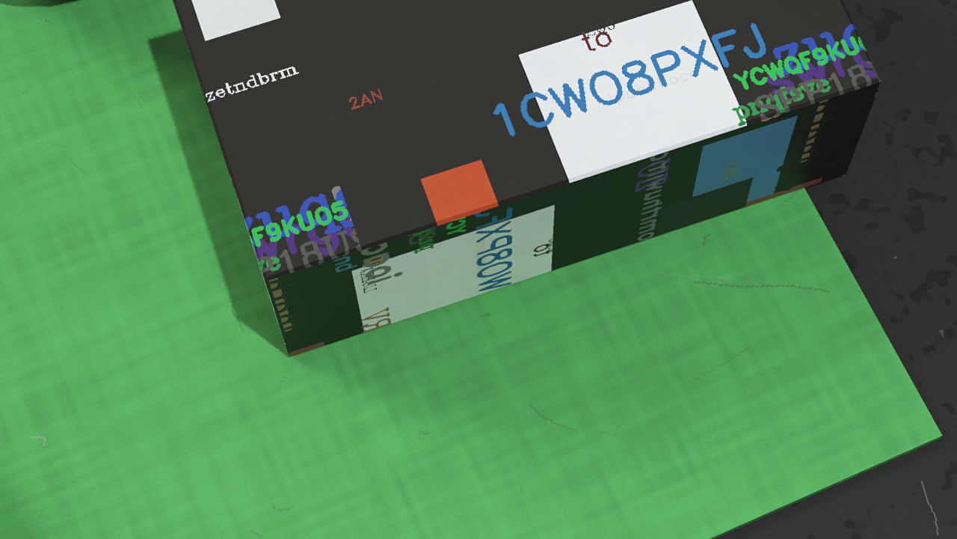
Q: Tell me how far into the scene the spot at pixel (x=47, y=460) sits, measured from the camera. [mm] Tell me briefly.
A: Close to 514 mm.
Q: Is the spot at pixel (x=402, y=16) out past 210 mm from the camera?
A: Yes
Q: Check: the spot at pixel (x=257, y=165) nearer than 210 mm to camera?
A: No
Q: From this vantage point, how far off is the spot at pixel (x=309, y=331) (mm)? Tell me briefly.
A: That's 511 mm.
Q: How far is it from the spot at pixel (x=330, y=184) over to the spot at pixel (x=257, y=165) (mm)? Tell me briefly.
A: 20 mm or so.
